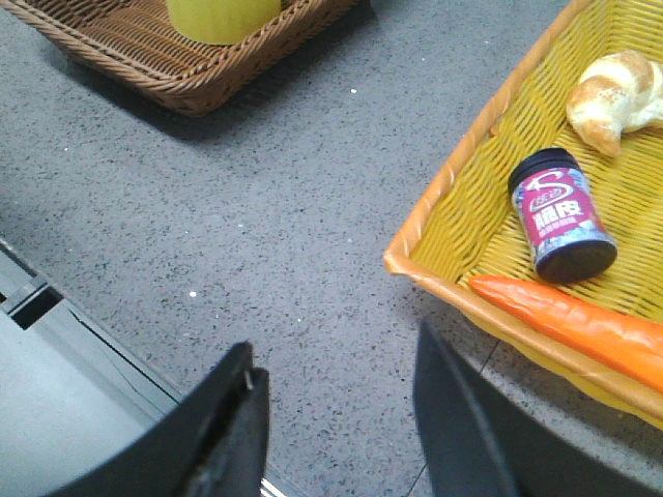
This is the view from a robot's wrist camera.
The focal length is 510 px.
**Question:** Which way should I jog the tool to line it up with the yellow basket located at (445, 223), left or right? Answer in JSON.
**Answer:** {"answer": "right"}

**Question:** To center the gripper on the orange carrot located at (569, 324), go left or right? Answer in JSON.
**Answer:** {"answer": "right"}

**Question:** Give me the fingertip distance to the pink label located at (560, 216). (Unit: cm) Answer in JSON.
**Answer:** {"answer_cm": 24.3}

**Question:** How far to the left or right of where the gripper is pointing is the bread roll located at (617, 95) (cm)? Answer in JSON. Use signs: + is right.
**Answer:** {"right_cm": 21.0}

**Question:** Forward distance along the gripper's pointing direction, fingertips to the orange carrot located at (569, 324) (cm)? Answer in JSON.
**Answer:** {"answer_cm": 15.5}

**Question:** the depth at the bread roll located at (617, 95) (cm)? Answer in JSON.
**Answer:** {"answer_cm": 38.3}

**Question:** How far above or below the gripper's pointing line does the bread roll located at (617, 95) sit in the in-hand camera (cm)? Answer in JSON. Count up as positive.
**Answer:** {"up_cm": 3.5}

